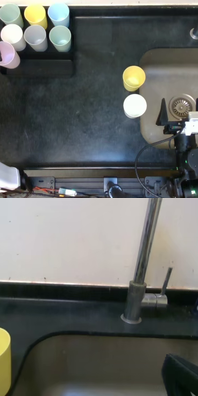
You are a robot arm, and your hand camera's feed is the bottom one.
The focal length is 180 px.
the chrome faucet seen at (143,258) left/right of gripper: Right
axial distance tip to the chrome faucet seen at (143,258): 288 mm
